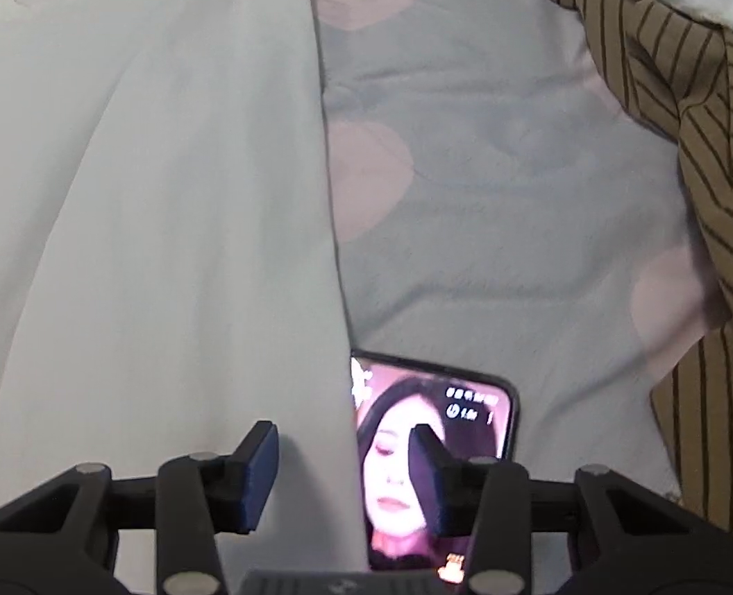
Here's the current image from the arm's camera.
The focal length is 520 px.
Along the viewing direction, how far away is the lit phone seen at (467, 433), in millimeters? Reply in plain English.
The lit phone seen at (467, 433) sits 174 mm from the camera.

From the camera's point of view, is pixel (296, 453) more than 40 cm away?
no

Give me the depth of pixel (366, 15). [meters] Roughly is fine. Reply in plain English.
The distance from the camera to pixel (366, 15) is 0.28 m.

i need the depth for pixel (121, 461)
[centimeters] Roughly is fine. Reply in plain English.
In this image, the depth of pixel (121, 461) is roughly 18 cm.

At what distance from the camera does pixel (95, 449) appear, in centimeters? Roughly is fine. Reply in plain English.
Pixel (95, 449) is at a depth of 18 cm.

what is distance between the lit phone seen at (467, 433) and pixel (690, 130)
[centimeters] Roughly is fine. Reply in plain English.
As the crow flies, the lit phone seen at (467, 433) to pixel (690, 130) is 17 cm.

